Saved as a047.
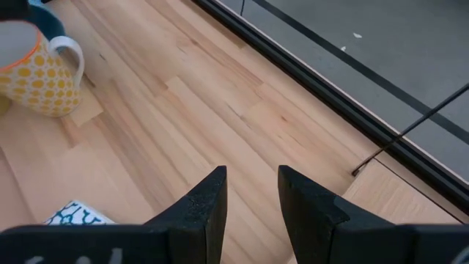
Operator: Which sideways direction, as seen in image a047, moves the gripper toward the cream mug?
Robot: Left
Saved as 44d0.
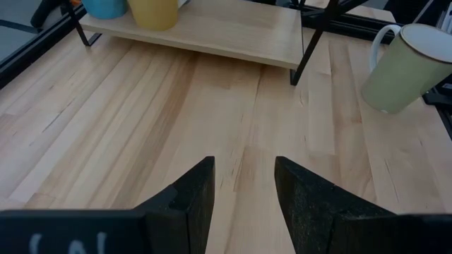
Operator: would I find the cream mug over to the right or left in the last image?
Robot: Right
